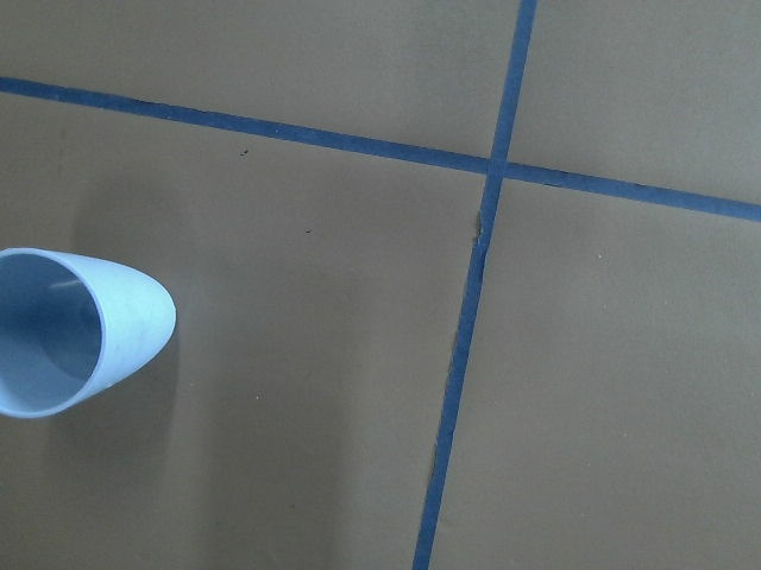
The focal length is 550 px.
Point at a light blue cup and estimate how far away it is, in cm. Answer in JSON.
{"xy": [86, 321], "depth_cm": 33.3}
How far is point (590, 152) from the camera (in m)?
0.341
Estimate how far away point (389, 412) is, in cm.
35.1
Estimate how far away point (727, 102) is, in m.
0.337
